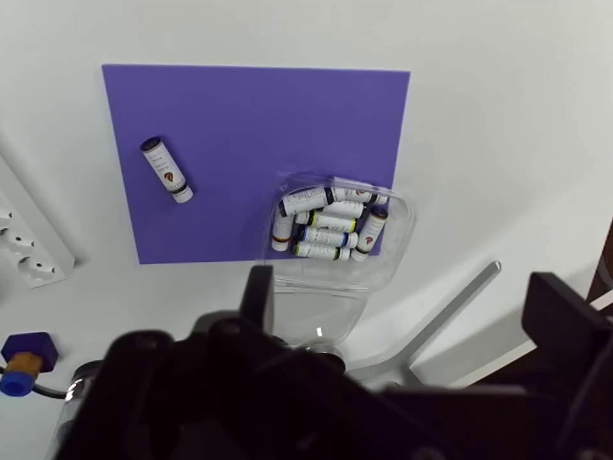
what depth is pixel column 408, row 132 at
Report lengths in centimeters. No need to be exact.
56 centimeters

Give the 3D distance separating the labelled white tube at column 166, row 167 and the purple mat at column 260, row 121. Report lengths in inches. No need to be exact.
5 inches

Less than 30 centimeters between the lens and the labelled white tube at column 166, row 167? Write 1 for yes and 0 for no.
0

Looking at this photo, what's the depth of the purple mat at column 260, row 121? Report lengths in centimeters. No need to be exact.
53 centimeters

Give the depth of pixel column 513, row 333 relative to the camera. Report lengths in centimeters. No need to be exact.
84 centimeters

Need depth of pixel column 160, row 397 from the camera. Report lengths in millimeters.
97 millimeters

